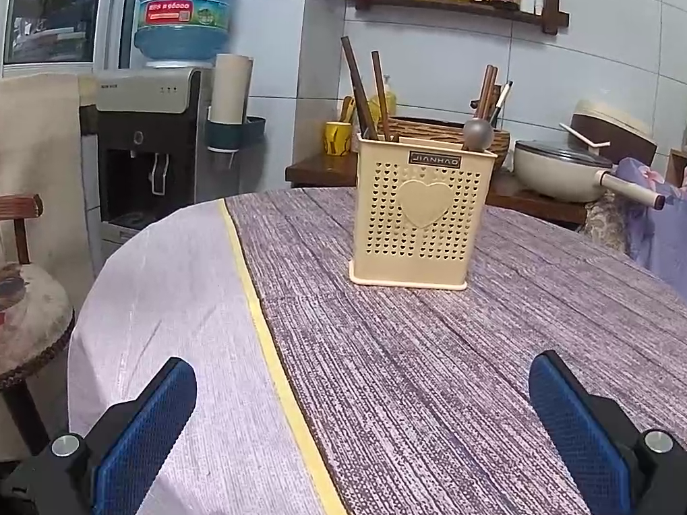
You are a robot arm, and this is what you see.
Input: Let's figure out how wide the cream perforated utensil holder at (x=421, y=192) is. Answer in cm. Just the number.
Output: 13.2
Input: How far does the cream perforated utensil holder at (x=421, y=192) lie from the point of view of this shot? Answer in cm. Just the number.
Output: 41.1
